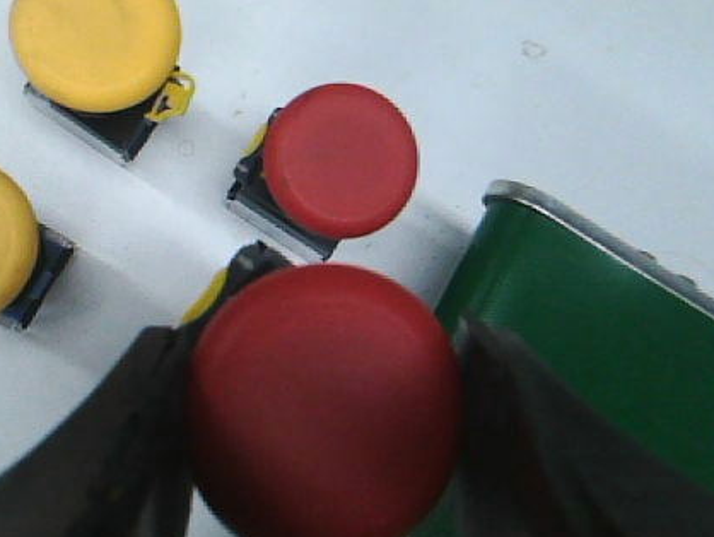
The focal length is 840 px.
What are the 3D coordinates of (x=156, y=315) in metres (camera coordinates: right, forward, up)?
(-0.063, 0.263, -0.015)

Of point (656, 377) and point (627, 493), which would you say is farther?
point (656, 377)

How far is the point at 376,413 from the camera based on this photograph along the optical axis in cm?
11.3

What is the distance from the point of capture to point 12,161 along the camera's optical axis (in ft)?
0.830

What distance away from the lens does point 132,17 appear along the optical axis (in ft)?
0.625

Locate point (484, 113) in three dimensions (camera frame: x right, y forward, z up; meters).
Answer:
(0.045, 0.292, 0.054)

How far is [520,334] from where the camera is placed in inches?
8.51

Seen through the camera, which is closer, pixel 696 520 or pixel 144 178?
pixel 696 520

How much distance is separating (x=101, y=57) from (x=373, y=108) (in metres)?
0.066

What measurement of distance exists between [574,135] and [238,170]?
0.132 m

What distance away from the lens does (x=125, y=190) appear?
0.858ft

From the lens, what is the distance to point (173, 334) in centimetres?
11.8

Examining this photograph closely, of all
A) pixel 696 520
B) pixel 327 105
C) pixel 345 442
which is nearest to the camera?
pixel 696 520

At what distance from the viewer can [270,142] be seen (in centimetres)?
20.0

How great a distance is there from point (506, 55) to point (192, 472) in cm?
22.1

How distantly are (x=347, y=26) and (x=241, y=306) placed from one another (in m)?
0.187

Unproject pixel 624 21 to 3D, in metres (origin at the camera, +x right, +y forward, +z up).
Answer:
(0.099, 0.308, 0.091)

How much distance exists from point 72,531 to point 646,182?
0.274 metres

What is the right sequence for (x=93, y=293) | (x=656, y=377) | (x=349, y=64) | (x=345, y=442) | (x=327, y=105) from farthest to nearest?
(x=349, y=64) → (x=93, y=293) → (x=656, y=377) → (x=327, y=105) → (x=345, y=442)

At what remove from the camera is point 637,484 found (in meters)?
0.083

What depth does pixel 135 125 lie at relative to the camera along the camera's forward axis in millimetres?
231
